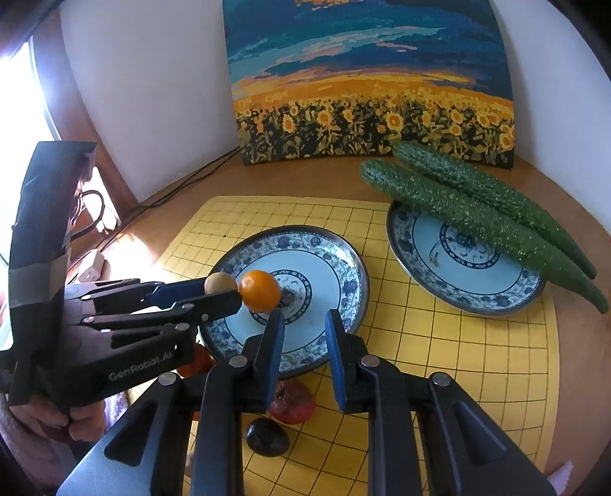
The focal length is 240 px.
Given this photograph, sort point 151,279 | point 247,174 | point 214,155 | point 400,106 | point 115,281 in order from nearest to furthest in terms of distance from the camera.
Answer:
point 115,281 < point 151,279 < point 400,106 < point 247,174 < point 214,155

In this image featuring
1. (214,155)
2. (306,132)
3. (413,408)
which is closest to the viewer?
(413,408)

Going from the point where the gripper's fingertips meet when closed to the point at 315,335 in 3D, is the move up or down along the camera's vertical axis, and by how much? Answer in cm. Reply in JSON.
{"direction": "down", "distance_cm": 2.2}

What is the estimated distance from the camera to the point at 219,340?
0.564ft

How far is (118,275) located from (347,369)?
379 millimetres

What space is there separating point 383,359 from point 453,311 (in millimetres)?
117

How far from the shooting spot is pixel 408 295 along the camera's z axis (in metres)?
0.17

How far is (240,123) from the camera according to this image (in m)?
0.37

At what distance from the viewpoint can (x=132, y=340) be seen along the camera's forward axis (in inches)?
3.11

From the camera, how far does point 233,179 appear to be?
383 mm

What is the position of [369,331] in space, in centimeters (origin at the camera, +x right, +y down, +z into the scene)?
(4.7, 5.6, 16.4)

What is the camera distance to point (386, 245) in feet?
0.70

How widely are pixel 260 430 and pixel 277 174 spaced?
342 millimetres

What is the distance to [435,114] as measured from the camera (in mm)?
268

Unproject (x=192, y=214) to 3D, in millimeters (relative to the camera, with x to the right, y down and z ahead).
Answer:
(-180, -65, 338)

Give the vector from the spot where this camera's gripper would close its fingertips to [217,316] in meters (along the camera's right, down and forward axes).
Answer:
(-0.059, 0.003, 0.013)

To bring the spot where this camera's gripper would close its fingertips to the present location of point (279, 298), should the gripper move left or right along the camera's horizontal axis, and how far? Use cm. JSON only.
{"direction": "left", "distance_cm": 2.2}

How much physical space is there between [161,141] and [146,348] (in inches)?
19.67

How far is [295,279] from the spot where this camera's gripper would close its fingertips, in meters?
0.08

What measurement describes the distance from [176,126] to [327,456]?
0.57m

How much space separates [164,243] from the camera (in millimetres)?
305

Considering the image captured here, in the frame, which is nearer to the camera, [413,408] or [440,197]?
[413,408]

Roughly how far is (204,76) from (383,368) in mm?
543

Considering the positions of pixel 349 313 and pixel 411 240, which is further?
pixel 411 240

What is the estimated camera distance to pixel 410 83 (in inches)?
10.05

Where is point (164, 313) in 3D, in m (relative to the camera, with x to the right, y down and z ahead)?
(-0.076, 0.031, 0.106)

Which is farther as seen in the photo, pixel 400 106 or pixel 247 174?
pixel 247 174
